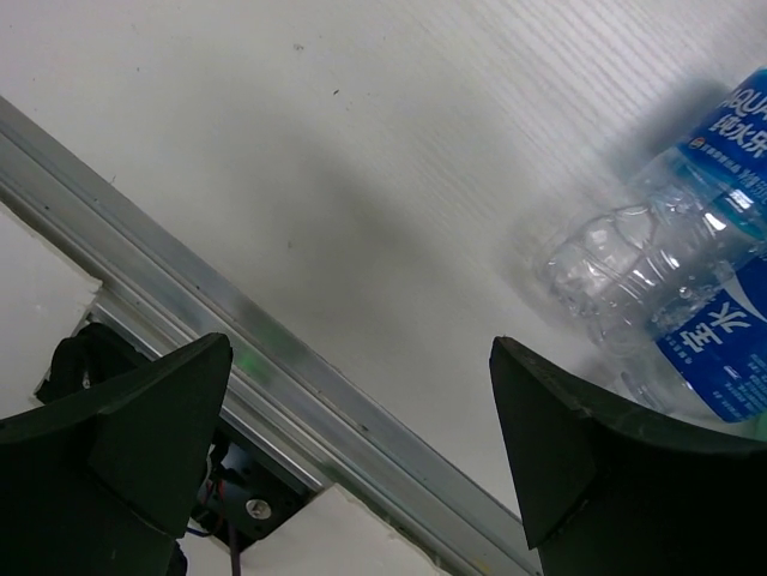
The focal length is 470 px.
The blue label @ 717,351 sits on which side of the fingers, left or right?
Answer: right
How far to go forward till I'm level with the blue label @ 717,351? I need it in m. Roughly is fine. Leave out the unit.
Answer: 0.03
